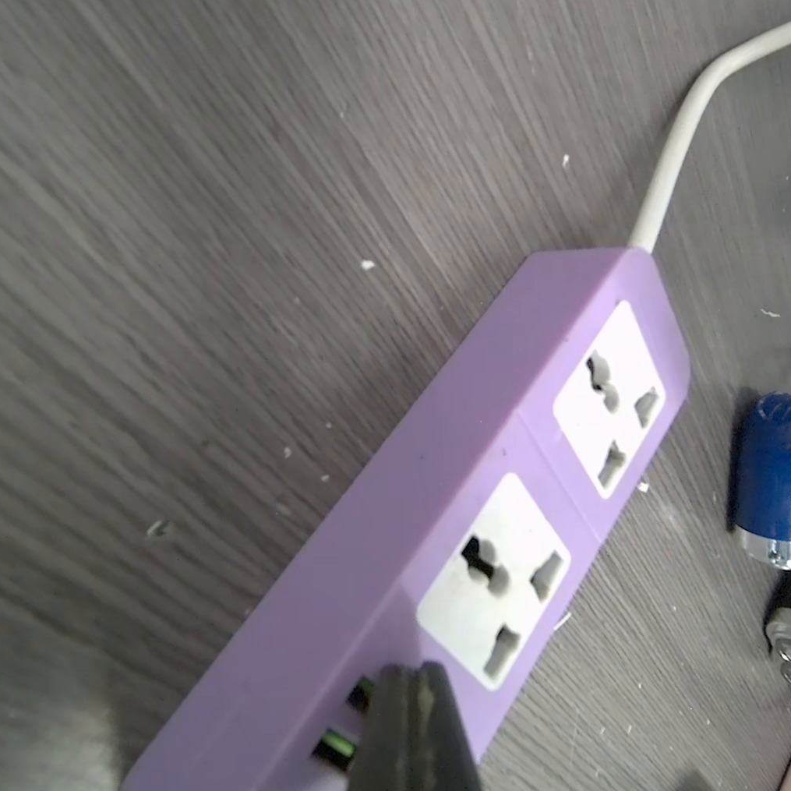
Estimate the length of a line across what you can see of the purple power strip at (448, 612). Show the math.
Real span ≈ 5.2 cm
Edge pixels: (325, 516), (529, 675)
Span in pixels = √((529 − 325)² + (675 − 516)²) = 259 px
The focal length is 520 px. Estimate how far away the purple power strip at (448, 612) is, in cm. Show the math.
Depth = focal length × real span / span in pixels = 520 × 5.2 / 259 = 10.4 cm
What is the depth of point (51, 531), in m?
0.086
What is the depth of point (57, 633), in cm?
8.8
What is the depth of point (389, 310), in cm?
11.9
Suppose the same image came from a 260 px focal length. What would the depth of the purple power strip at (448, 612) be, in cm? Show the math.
Depth = focal length × real span / span in pixels = 260 × 5.2 / 259 = 5.2 cm
